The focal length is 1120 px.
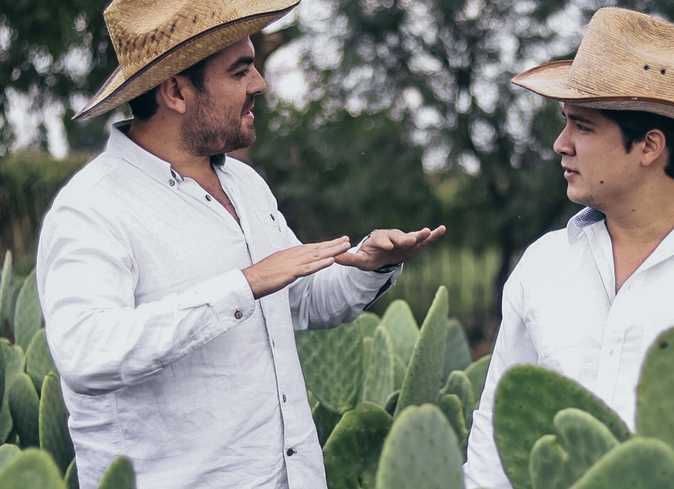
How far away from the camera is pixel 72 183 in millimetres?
2200

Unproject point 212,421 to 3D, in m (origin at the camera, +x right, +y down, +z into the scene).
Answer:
(-0.24, 0.34, 2.19)

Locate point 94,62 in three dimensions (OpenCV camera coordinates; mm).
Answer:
(-2255, -1704, 10733)

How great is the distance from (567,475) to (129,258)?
3.78ft

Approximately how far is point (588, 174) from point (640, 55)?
301mm

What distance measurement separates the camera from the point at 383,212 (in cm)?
1103

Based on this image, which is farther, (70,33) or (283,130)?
(283,130)

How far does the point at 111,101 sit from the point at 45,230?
39cm

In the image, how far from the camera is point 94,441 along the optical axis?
7.12 feet

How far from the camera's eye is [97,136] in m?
12.7

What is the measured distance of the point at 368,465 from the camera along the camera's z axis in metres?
2.38

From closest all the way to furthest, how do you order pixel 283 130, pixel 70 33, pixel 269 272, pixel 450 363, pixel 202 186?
pixel 269 272
pixel 202 186
pixel 450 363
pixel 70 33
pixel 283 130

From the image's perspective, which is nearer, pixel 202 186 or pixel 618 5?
pixel 202 186

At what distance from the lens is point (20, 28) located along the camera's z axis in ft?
32.7

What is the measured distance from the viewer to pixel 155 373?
81.3 inches

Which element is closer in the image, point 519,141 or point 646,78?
point 646,78

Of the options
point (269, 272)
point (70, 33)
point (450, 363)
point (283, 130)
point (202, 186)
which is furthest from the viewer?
point (283, 130)

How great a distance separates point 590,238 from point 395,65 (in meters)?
8.66

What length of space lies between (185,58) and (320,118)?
9.41 meters

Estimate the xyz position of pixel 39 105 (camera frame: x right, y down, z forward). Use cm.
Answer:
(-284, -133, 1102)

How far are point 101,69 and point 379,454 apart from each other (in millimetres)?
8876

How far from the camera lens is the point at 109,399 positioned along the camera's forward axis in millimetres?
2148

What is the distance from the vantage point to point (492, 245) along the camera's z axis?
38.6 feet
